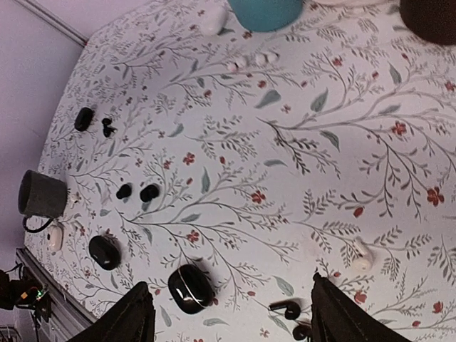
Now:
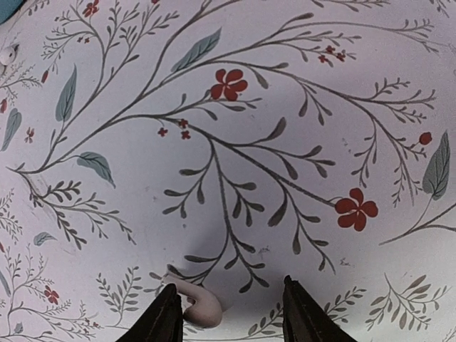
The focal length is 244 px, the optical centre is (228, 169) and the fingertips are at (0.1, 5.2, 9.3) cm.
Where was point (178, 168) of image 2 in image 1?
[371, 153]
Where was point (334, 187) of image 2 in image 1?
[429, 182]
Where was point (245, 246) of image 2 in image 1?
[388, 194]
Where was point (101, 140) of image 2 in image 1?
[337, 129]
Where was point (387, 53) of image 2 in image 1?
out of view
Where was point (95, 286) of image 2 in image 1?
[301, 195]
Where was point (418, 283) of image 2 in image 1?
out of view
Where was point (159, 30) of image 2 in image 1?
[374, 92]
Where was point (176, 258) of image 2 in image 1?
[357, 191]
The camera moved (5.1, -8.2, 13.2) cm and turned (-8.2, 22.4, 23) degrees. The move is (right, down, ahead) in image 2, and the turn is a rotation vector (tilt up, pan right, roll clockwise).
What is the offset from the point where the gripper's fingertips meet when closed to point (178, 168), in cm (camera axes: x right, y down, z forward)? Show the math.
Same point in image 1: (371, 153)
Lens distortion: too large to triangulate
Estimated depth: about 10.1 cm
Right of the camera = (x - centre x) * depth / focal length = (178 - 228) * 10.1 / 244 = -2.1 cm
Down from the camera = (y - centre y) * depth / focal length = (168 - 169) * 10.1 / 244 = 0.0 cm
Offset = (right, down, depth) - fingertips = (-2.1, 0.0, 10.1) - (0.1, 5.2, 9.3) = (-2.2, -5.2, 0.8) cm
Would closing now pinch that exact spot? no
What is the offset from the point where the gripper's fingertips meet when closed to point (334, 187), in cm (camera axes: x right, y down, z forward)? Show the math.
Same point in image 1: (429, 182)
Lens distortion: too large to triangulate
Estimated depth: about 9.2 cm
Right of the camera: about 4.3 cm
Down from the camera: about 0.7 cm
Offset = (right, down, depth) - fingertips = (4.3, 0.7, 9.2) - (0.1, 5.2, 9.3) = (4.2, -4.5, -0.1) cm
Would closing now pinch that exact spot? no
